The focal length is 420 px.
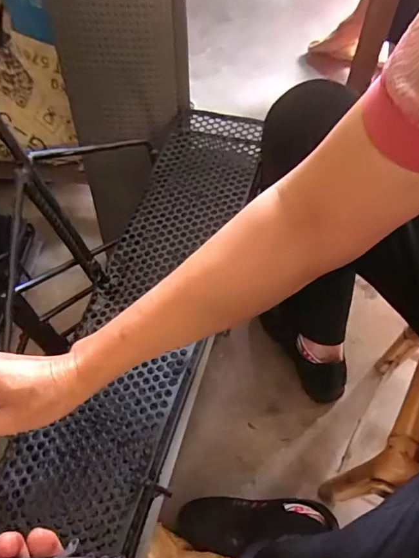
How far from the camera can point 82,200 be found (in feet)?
3.199

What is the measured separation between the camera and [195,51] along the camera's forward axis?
1.310 m

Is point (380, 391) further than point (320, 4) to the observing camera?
No

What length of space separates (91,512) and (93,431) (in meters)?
0.073

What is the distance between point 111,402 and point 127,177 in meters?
0.408

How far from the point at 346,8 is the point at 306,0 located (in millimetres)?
133

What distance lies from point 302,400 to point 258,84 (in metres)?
0.932

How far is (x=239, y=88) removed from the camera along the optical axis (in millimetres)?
1271

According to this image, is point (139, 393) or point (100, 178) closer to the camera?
point (139, 393)

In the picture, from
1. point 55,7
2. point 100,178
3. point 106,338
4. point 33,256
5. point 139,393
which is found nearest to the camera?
point 106,338

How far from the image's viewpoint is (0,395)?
310 mm

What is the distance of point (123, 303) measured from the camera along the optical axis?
488 mm

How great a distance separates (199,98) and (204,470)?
98.5 cm

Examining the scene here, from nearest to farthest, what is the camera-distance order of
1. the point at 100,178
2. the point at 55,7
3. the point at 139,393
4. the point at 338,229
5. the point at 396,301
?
the point at 338,229, the point at 139,393, the point at 396,301, the point at 55,7, the point at 100,178

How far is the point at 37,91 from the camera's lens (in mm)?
811

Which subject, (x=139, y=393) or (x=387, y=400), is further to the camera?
(x=387, y=400)

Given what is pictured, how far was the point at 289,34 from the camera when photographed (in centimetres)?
143.1

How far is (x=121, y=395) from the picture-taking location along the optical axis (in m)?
0.417

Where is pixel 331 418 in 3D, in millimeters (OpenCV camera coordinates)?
(224, 257, 739)

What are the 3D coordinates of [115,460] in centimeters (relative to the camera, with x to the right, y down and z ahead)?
(-9.0, 17.4, 38.3)

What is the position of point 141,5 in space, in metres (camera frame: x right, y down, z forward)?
(-0.087, -0.347, 0.605)

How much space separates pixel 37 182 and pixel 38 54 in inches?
16.58

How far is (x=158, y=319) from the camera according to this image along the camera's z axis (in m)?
0.337
